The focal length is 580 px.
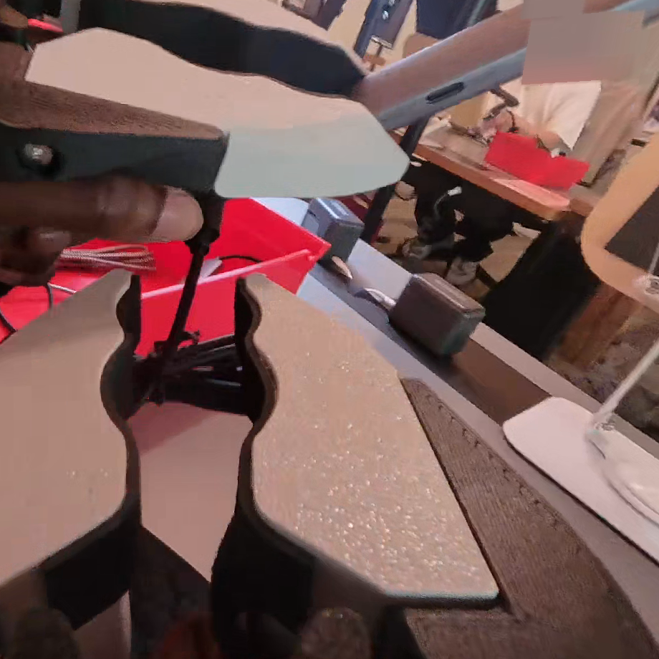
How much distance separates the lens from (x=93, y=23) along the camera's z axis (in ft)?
0.431

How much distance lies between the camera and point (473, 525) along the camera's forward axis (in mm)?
78

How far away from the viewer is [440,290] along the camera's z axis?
0.628 meters

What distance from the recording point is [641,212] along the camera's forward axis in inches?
21.02

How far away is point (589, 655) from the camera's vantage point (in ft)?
0.220

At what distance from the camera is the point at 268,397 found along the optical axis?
0.093m

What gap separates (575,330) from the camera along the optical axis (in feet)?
9.365

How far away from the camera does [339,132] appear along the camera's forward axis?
132 millimetres

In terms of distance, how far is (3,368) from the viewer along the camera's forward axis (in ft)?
0.280
